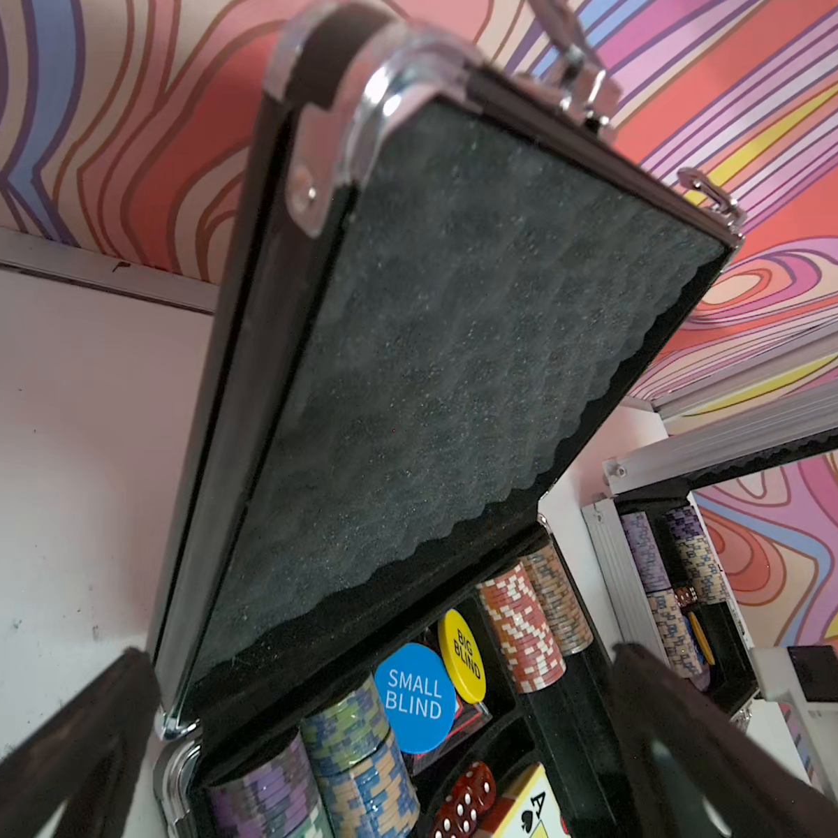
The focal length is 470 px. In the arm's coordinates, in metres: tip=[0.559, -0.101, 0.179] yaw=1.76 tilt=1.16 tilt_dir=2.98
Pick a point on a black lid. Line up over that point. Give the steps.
Black lid: pixel (428, 378)
Where the gripper would land: (186, 702)
Error right in the image ≈ 0.017 m
Error up in the image ≈ 0.076 m
Image right, in the arm's axes = (cos(yaw), sin(yaw)) = (cos(1.76), sin(1.76)) = (-0.188, 0.982)
Image up, in the arm's axes = (-sin(yaw), cos(yaw)) = (-0.982, -0.188)
Move = error right × image right + error up × image up = 0.017 × (-0.188, 0.982) + 0.076 × (-0.982, -0.188) = (-0.078, 0.002) m
Target = tip + move = (0.559, -0.101) + (-0.078, 0.002) = (0.481, -0.099) m
Distance to move = √((-0.078)² + 0.002²) = 0.078 m
Lined up to begin with (within 0.02 m)? 0.078 ≥ 0.02, so no
